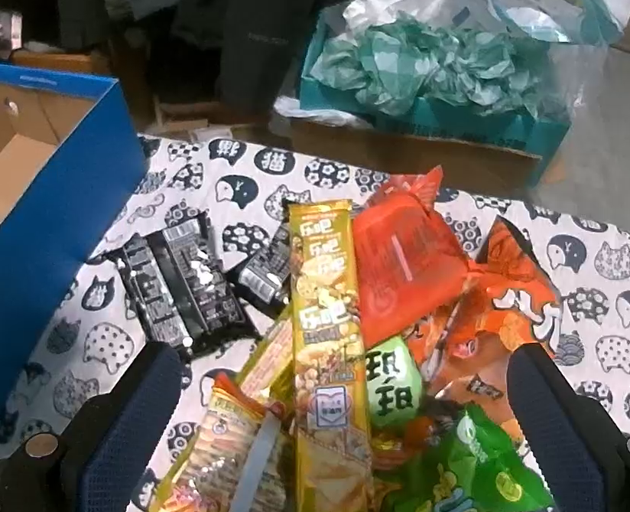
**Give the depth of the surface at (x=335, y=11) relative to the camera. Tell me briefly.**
About 60.2 centimeters.

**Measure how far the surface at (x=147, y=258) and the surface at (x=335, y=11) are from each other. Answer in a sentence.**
The distance is about 46.0 centimeters.

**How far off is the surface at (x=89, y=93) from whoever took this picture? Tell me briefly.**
Roughly 37.6 centimeters.

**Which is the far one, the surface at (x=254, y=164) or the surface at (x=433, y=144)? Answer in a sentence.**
My answer is the surface at (x=433, y=144).

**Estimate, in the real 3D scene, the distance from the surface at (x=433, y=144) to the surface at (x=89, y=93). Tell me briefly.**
About 40.8 centimeters, straight-line.

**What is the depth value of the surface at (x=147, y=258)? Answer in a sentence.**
Its depth is about 33.7 centimeters.

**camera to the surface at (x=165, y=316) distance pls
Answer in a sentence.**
It's 32.9 centimeters away.

